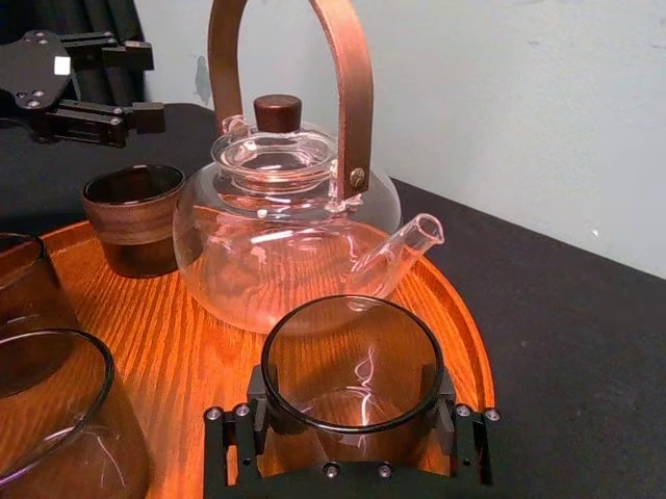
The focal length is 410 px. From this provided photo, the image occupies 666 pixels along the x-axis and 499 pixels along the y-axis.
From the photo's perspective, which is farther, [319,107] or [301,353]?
[319,107]

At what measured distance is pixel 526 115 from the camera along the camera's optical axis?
1.084ft

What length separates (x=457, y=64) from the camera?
35.8 cm

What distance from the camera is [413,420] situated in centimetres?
14.6

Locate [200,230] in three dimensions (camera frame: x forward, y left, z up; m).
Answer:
(0.229, 0.076, 0.014)

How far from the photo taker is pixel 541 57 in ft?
1.006

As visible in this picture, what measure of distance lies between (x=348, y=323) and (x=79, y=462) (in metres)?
0.110

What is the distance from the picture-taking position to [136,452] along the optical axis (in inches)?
6.32

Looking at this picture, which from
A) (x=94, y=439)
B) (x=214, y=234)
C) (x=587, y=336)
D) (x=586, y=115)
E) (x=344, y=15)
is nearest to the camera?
(x=94, y=439)

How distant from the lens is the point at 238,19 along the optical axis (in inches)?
9.27

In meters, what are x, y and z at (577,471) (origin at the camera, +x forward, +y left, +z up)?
(0.176, -0.105, -0.094)

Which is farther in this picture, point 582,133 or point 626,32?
point 582,133

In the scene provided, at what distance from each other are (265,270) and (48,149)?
0.514 metres

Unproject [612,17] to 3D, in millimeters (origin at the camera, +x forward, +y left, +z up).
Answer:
(267, -182, 157)

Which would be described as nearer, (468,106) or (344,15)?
(344,15)

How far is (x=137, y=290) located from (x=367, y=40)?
0.328 metres

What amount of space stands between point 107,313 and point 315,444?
0.184 metres

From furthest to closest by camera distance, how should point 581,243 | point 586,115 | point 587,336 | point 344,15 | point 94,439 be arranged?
point 581,243 > point 586,115 > point 587,336 > point 344,15 > point 94,439

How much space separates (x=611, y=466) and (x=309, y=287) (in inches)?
6.28

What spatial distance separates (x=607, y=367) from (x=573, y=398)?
3.5 centimetres

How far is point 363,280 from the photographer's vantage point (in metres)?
0.214

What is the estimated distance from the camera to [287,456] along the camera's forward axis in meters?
0.155

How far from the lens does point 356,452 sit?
0.470 ft
